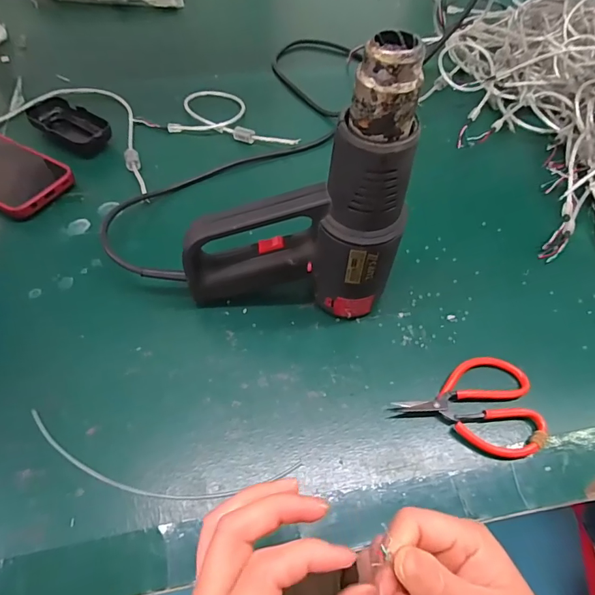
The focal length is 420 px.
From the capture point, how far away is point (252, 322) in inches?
15.33

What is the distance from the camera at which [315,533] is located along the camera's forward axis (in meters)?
0.30

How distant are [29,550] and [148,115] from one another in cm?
49.6

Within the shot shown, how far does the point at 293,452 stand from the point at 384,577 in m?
0.14

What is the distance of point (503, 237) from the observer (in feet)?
1.49

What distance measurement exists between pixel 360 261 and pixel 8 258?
353mm

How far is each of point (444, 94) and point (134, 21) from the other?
0.52 meters

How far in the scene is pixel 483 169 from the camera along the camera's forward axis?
20.37 inches

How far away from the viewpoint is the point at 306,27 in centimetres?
71.8

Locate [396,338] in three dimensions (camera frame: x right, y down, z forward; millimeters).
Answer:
(91, 37, 384)

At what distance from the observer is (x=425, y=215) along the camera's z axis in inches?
18.38

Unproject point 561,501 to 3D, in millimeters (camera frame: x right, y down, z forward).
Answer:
(195, 151, 309)

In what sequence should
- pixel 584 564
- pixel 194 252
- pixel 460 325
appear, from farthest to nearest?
pixel 584 564 > pixel 460 325 > pixel 194 252

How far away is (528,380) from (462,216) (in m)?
0.20

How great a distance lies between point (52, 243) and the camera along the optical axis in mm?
435

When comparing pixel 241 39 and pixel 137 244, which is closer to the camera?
pixel 137 244

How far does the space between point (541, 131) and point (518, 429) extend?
1.280 feet

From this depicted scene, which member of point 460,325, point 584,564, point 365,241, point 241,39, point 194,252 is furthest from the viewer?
point 584,564

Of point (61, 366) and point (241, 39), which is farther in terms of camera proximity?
point (241, 39)

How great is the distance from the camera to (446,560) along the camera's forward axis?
20.6 cm

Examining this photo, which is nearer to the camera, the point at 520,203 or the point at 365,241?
the point at 365,241

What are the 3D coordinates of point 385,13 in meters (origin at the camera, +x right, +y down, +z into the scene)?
(0.155, -0.499, 0.735)

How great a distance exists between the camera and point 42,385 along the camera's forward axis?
1.140ft
